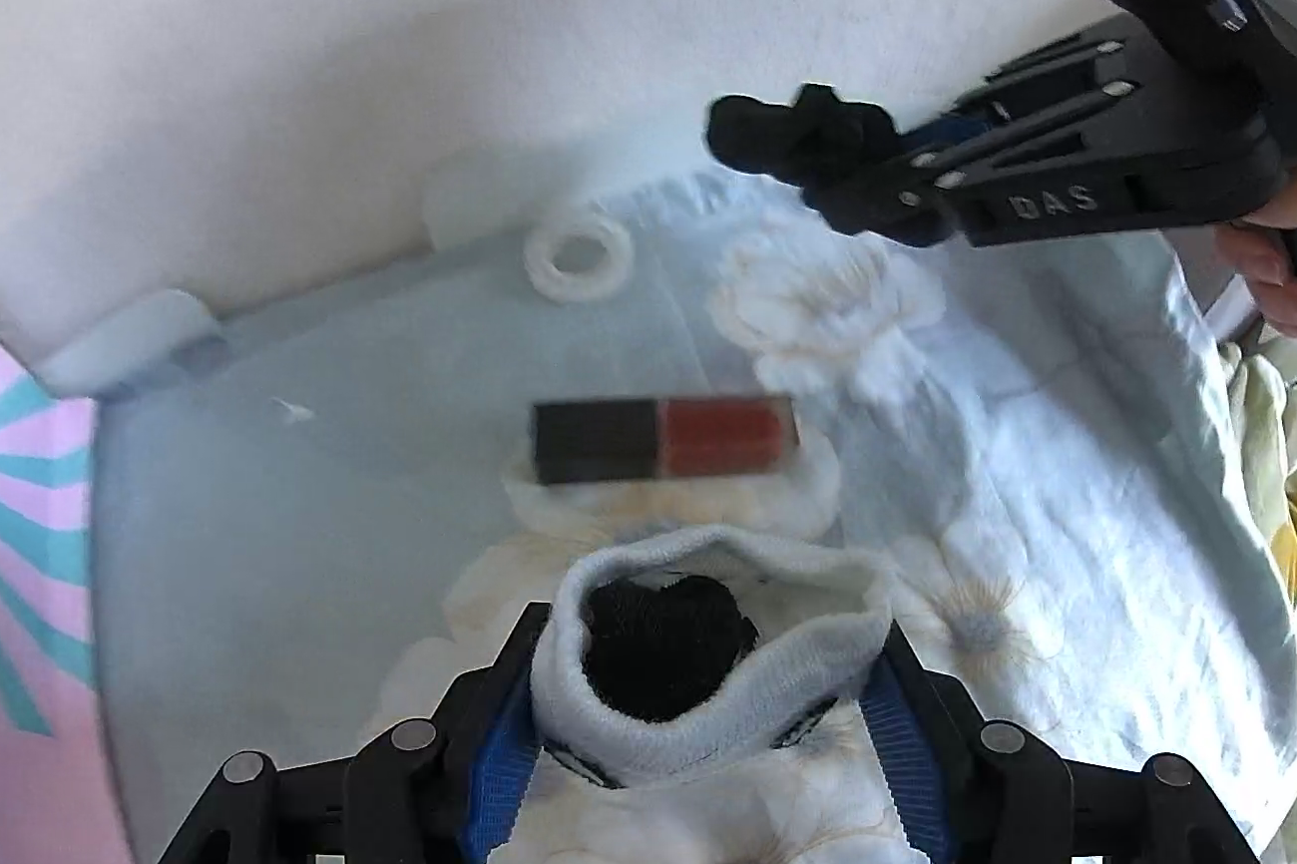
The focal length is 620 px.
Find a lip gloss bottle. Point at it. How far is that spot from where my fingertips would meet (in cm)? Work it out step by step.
Where the fingertips would meet: at (711, 643), depth ≈ 13.1 cm
Lip gloss bottle: at (665, 442), depth ≈ 20.0 cm
Ahead = object depth − fingertip depth = 20.0 − 13.1 = 6.9 cm
Right of the fingertips ≈ -1.5 cm
Down from the fingertips ≈ -4.8 cm
Straight-line distance = √(ahead² + right² + down²) = √(6.9² + (-1.5)² + (-4.8)²) = 8.5 cm
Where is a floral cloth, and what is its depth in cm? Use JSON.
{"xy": [1060, 552], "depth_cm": 22.1}
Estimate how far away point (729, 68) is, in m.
0.180
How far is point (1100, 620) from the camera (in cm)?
21.0
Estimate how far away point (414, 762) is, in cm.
6.8
